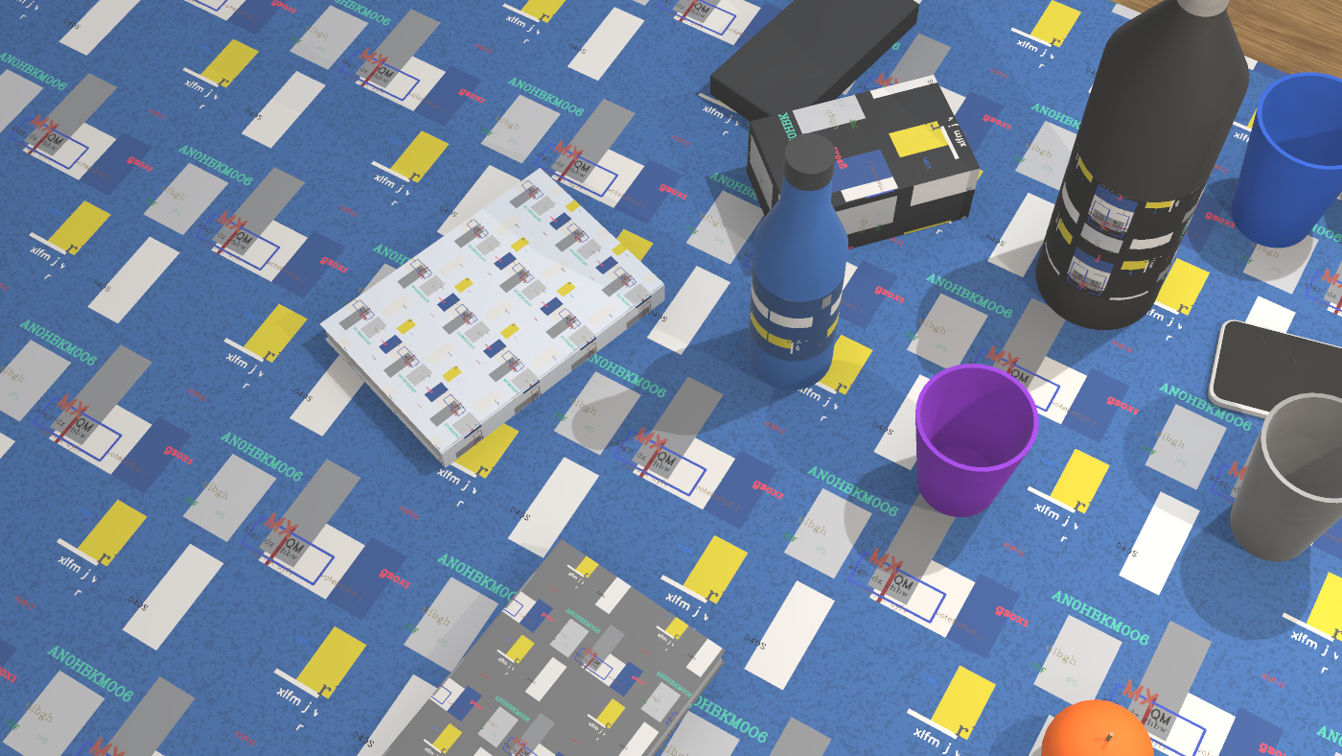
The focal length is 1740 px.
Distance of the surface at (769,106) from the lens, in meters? About 1.30 m.
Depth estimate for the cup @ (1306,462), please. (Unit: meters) About 1.13 m.
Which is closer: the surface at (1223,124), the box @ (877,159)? The surface at (1223,124).
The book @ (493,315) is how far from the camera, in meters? About 1.22 m.
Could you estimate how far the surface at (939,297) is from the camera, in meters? About 1.25 m.
